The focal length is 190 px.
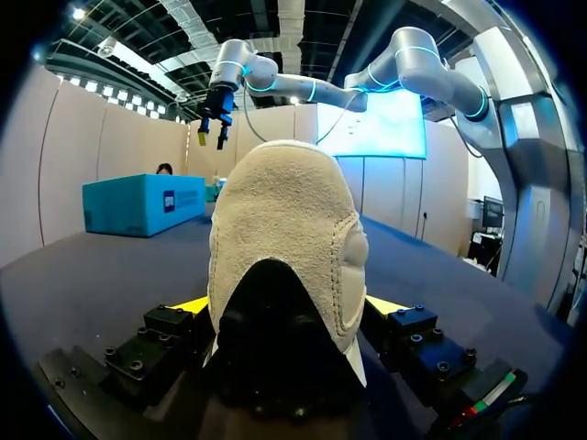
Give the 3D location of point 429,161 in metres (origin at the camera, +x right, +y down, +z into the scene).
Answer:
(1.735, -0.791, 1.898)

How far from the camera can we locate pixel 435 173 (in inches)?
75.05

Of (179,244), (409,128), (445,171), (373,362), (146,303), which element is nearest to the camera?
(373,362)

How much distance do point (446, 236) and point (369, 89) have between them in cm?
240.6

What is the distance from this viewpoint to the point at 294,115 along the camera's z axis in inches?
78.82

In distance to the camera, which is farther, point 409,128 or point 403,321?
point 409,128

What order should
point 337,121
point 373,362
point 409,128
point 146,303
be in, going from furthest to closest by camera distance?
1. point 337,121
2. point 409,128
3. point 146,303
4. point 373,362

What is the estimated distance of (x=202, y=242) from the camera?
13.57 inches

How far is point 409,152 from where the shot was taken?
1291mm

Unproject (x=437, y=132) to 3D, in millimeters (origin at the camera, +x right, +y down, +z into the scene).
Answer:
(1903, -1208, 1796)

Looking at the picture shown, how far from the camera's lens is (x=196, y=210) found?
61.8 centimetres

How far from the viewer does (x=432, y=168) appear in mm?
1903

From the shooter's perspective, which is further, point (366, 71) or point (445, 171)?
point (445, 171)

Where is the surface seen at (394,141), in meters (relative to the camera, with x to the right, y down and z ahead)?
(0.863, -0.695, 1.355)

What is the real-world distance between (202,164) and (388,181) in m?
2.417

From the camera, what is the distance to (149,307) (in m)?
0.133

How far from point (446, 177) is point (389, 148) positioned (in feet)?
4.188

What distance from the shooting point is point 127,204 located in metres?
0.322

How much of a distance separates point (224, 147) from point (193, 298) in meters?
2.533

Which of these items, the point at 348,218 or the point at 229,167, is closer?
the point at 348,218

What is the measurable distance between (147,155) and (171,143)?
0.431 m

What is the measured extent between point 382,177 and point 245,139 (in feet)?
5.624

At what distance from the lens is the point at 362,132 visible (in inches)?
59.66
